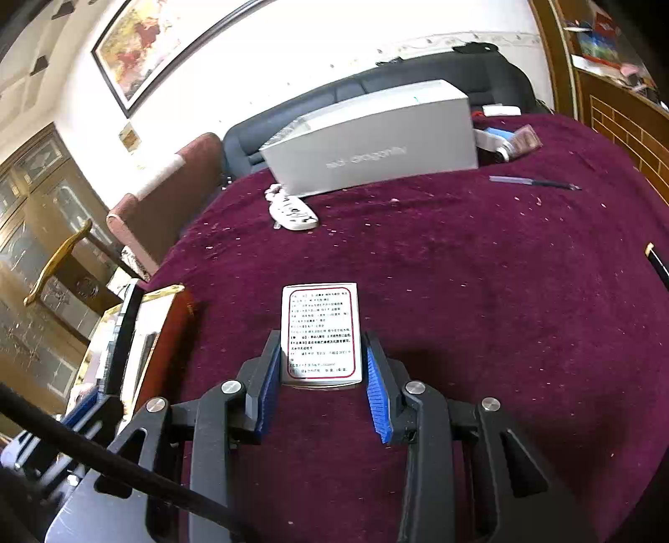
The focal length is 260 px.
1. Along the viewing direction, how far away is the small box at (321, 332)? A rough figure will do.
11 centimetres.
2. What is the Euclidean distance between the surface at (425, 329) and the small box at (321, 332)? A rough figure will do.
10 centimetres.
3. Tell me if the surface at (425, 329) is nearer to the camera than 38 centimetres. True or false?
True.
